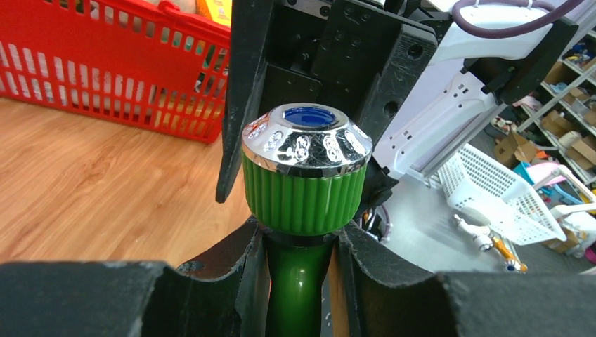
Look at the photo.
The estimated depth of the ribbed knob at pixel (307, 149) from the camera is 7.9 cm.
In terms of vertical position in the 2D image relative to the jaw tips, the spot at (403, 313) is further down.
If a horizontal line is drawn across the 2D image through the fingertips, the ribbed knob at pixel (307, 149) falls above it.
